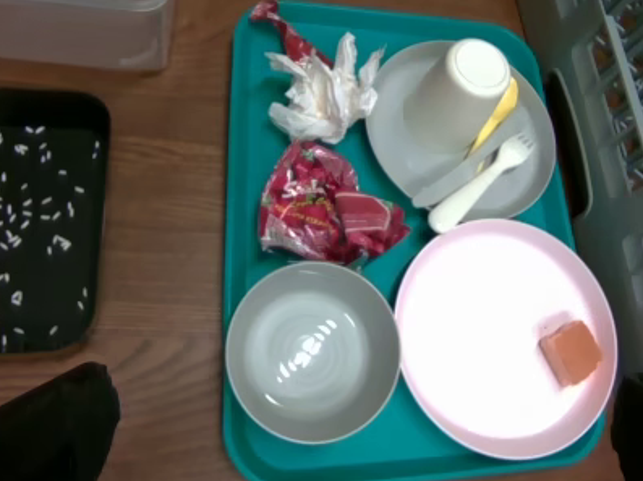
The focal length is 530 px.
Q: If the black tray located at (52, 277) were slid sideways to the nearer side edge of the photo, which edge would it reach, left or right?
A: Left.
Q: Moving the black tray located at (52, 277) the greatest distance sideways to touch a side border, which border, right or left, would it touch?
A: Right.
